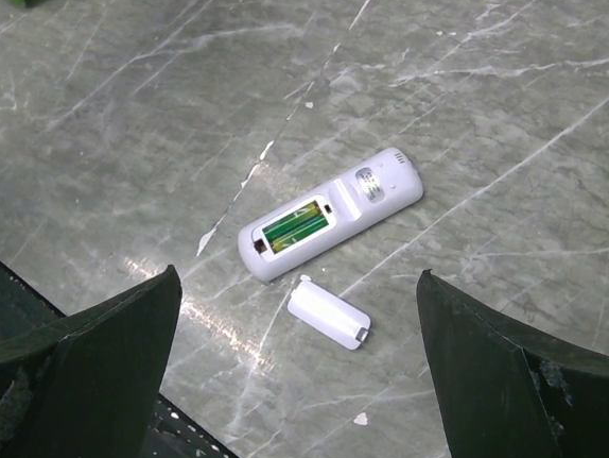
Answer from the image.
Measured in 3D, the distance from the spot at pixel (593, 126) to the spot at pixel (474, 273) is 6 inches.
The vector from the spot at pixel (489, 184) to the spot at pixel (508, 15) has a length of 6 inches.
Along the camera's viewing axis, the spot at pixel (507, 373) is 3 inches out.
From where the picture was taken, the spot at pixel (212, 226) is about 13 inches away.
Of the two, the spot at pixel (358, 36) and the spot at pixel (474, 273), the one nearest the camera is the spot at pixel (474, 273).
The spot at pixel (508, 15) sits 13 inches from the camera.
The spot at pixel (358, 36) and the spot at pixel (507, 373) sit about 13 inches from each other.
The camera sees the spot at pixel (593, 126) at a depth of 12 inches.
